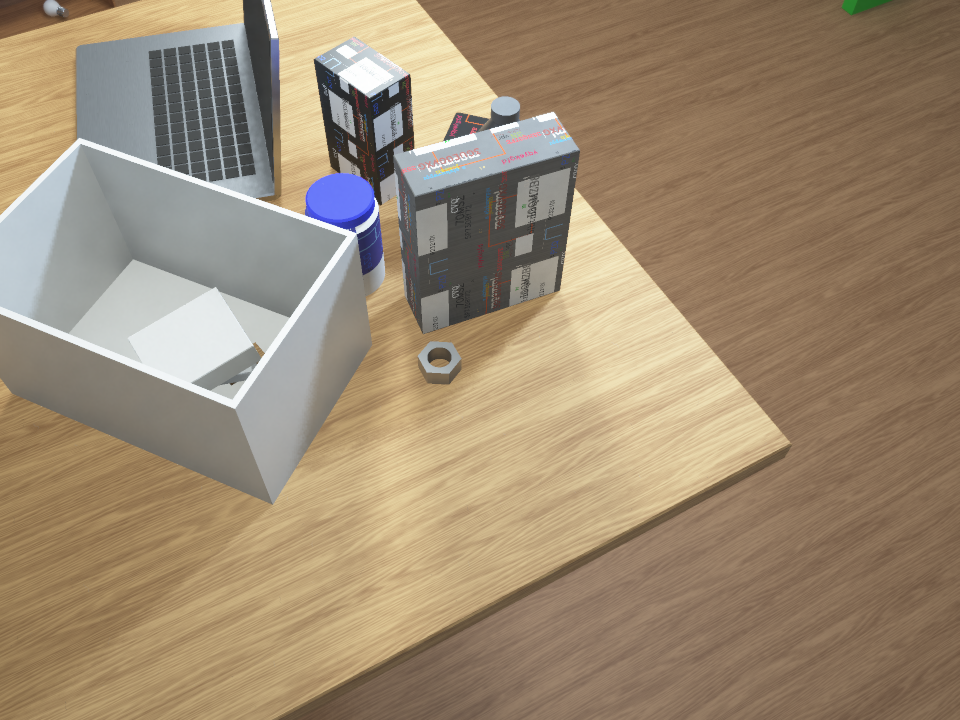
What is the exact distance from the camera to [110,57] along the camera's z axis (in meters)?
1.178

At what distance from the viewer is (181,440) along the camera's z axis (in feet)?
2.614

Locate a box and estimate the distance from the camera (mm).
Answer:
(365,113), 946 mm

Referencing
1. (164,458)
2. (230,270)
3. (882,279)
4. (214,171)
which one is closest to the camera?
(164,458)

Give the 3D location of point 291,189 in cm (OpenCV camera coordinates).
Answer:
(-22.4, -20.2, 106.3)

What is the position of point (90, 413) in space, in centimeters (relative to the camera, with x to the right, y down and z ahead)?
(-36.6, 5.0, 84.2)

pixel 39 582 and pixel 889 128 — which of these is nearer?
pixel 39 582

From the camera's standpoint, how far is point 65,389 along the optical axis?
0.819 meters

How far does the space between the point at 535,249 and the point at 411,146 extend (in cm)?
22.3

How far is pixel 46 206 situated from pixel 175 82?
1.227 ft

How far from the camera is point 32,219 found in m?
0.831

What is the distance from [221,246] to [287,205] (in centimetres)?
17.0

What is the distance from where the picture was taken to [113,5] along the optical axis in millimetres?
2762

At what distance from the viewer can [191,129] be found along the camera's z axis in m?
1.100

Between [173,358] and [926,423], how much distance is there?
172.7 centimetres

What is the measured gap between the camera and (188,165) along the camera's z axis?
1.066 m

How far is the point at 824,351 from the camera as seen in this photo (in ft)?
6.832

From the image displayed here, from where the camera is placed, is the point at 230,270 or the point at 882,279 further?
the point at 882,279
